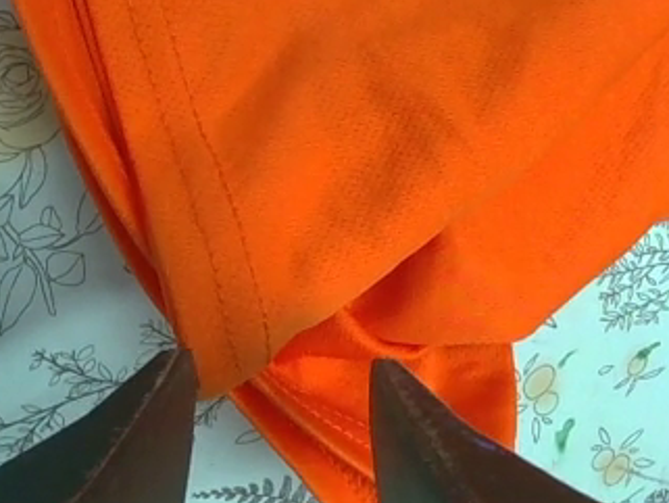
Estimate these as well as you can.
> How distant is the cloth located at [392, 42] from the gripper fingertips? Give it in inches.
Something like 3.0 in.
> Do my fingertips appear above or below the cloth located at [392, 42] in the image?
The fingertips appear below the cloth located at [392, 42] in the image.
